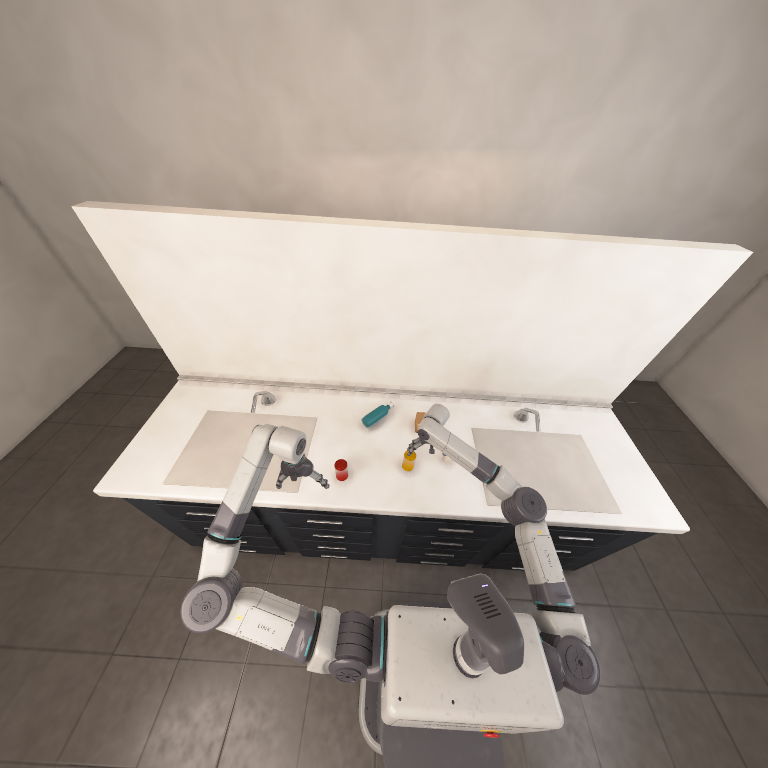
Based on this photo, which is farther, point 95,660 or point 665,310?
point 95,660

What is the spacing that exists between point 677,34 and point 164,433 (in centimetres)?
337.0

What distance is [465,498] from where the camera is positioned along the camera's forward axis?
1.287m

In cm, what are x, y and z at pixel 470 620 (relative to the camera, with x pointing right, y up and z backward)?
(15.0, -40.9, -49.6)

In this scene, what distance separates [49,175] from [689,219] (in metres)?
4.676

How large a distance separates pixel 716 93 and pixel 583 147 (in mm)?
675

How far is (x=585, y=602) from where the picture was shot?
5.789 feet

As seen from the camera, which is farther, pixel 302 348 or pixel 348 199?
pixel 348 199

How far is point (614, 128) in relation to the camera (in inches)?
69.64

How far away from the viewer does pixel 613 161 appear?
1.881m

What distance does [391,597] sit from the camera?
1.736 m

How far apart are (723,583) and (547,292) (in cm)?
235.7

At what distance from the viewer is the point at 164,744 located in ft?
4.308

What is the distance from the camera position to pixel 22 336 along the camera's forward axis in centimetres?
230.8

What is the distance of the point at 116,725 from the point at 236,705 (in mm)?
536

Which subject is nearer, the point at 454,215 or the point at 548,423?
the point at 548,423

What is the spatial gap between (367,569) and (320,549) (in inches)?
14.38

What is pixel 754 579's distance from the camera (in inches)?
74.65

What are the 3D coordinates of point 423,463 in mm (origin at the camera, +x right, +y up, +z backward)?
(193, -388, -1399)

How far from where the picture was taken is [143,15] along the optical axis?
5.048ft

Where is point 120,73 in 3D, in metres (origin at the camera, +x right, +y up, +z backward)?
(-1.561, 1.839, -1.697)

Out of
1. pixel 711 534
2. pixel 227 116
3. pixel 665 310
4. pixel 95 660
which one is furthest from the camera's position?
pixel 711 534

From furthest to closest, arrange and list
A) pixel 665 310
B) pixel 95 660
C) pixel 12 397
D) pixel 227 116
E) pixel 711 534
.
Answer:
1. pixel 12 397
2. pixel 711 534
3. pixel 227 116
4. pixel 95 660
5. pixel 665 310
